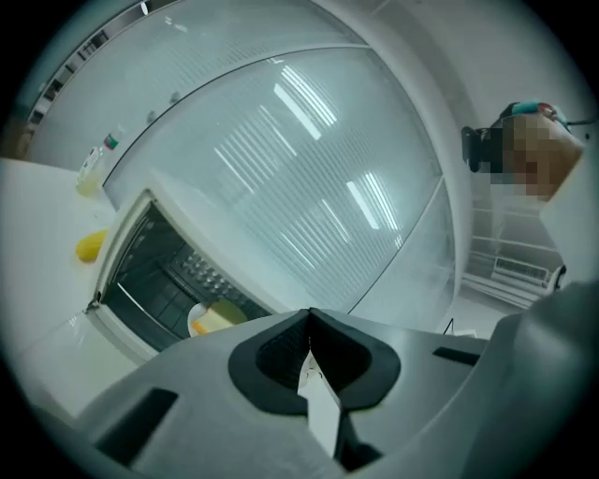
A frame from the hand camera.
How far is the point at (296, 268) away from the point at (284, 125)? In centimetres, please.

Around 48.5 cm, point to point.

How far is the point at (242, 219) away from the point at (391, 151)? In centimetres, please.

Around 73.8 cm, point to point.

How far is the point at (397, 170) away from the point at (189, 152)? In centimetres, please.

Around 85.4 cm, point to point.

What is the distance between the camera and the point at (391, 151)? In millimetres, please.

About 562 mm.

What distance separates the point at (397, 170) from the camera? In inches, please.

Maybe 23.3 in.

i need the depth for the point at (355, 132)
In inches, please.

About 18.8 in.

